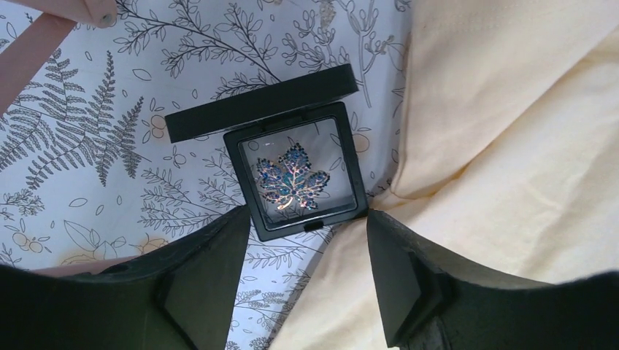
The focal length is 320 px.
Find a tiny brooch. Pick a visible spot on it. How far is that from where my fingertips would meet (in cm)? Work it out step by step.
Where the fingertips would meet: at (306, 217), depth ≈ 14.9 cm
Tiny brooch: at (290, 182), depth ≈ 18.5 cm
Ahead = object depth - fingertip depth = 18.5 - 14.9 = 3.6 cm
Right of the fingertips ≈ -1.0 cm
Down from the fingertips ≈ -1.6 cm
Straight-line distance = √(ahead² + right² + down²) = √(3.6² + (-1.0)² + (-1.6)²) = 4.1 cm
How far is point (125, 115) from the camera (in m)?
0.179
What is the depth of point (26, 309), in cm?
3.9
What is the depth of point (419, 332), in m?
0.079
